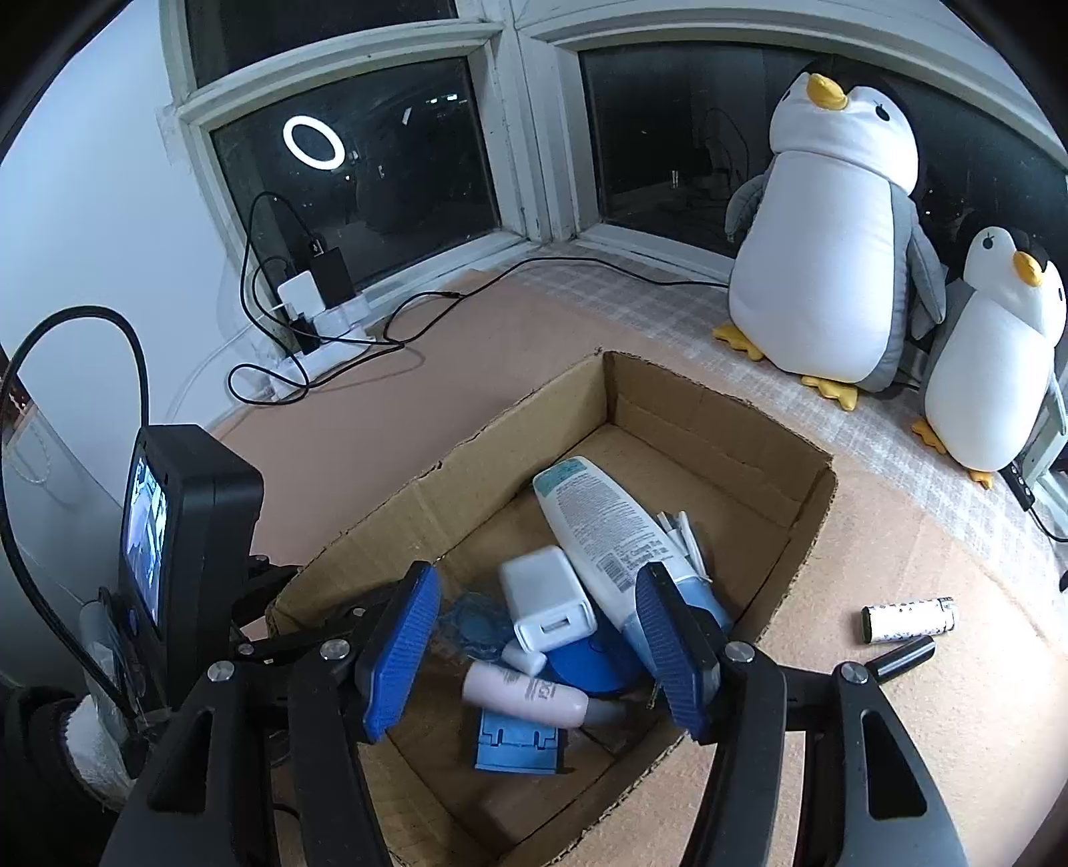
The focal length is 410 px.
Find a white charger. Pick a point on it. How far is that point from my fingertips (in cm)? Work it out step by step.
Where the fingertips would meet: at (539, 576), depth ≈ 12.9 cm
White charger: at (551, 609), depth ≈ 17.6 cm
Forward = object depth - fingertip depth = 17.6 - 12.9 = 4.7 cm
Right of the fingertips ≈ 0.5 cm
Down from the fingertips ≈ 2.9 cm
Distance = √(forward² + right² + down²) = √(4.7² + 0.5² + 2.9²) = 5.5 cm
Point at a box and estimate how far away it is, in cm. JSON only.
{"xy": [754, 489], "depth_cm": 22.4}
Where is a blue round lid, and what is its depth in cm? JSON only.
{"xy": [599, 663], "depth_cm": 17.3}
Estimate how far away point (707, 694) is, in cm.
6.2
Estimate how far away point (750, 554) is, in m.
0.210
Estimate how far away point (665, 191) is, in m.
0.444
